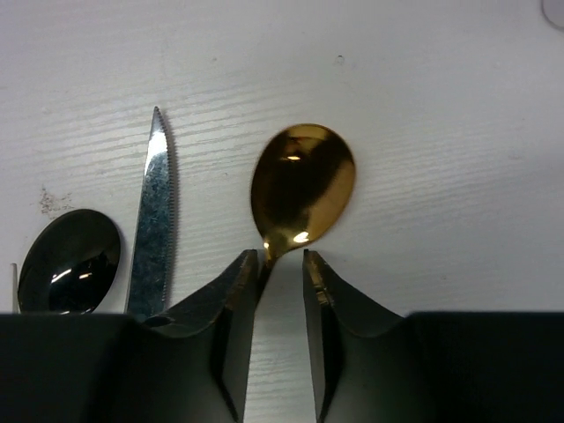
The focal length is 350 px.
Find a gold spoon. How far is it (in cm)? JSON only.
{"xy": [304, 176], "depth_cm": 14.2}
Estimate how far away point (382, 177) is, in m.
0.147
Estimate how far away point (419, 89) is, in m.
0.144
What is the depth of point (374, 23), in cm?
14.3
